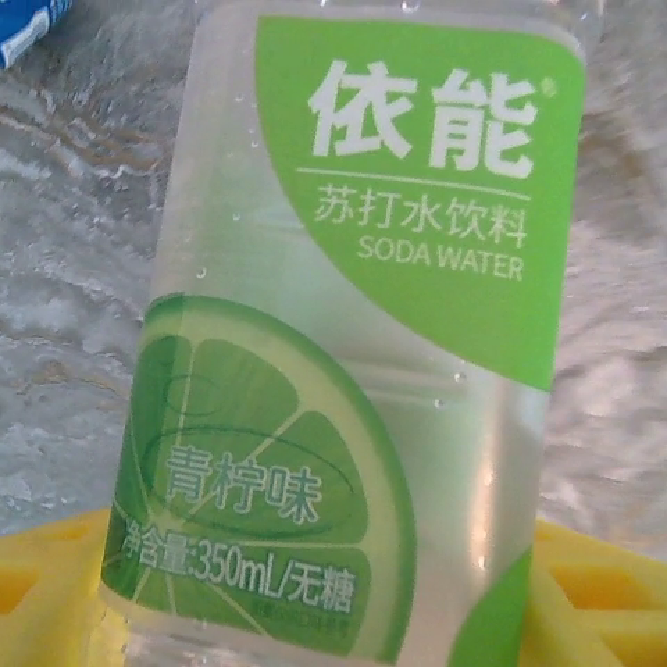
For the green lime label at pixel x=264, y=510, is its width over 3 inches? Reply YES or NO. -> NO
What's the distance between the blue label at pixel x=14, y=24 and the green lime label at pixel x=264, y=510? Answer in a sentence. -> Measured in 3D, the distance from the blue label at pixel x=14, y=24 to the green lime label at pixel x=264, y=510 is 185 millimetres.
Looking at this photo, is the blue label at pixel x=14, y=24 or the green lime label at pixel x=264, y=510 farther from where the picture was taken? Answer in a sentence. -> Comparing the green lime label at pixel x=264, y=510 and the blue label at pixel x=14, y=24, the more distant object is the blue label.
